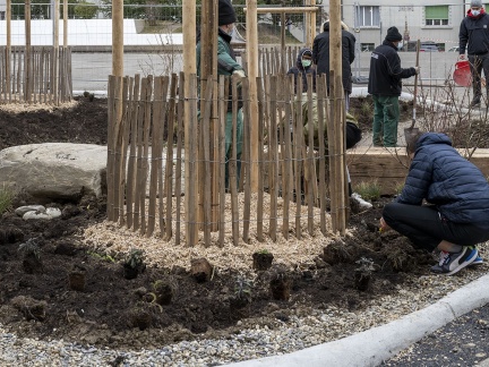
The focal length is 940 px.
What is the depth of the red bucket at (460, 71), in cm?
1183.6
